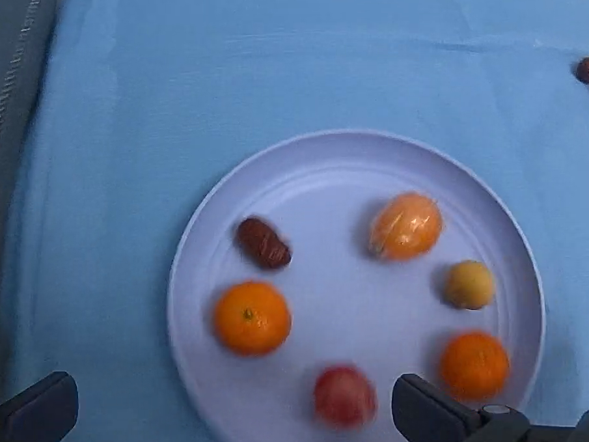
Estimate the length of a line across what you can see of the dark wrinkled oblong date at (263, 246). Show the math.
True span ≈ 3.2 cm
Opposite edges: (242, 221), (281, 267)
Span in the image = √((281 − 242)² + (267 − 221)²) = 60 px
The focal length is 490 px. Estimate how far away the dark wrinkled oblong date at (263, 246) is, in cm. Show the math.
Distance from the camera = focal length × true span ÷ span in the image = 490 × 3.2 ÷ 60 = 26.1 cm
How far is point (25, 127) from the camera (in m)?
0.308
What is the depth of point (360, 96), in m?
0.310
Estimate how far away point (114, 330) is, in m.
0.253
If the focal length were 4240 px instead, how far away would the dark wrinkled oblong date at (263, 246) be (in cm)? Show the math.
Distance from the camera = focal length × true span ÷ span in the image = 4240 × 3.2 ÷ 60 = 226.1 cm
